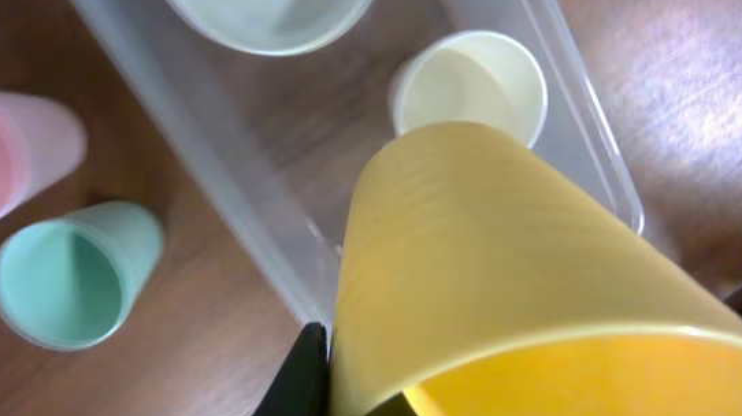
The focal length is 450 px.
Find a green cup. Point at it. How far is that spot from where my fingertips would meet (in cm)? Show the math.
Where the fingertips would meet: pixel (335, 346), depth ≈ 9.5 cm
Green cup: pixel (74, 263), depth ≈ 31.4 cm
Forward = object depth - fingertip depth = 31.4 - 9.5 = 21.9 cm
Right of the fingertips ≈ -18.8 cm
Down from the fingertips ≈ 1.9 cm
Total distance = sqrt(forward^2 + right^2 + down^2) = sqrt(21.9^2 + (-18.8)^2 + 1.9^2) = 28.9 cm
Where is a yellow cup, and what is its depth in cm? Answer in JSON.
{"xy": [519, 316], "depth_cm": 6.0}
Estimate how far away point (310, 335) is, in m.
0.085
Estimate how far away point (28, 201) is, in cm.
32.5
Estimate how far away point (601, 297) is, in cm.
6.1
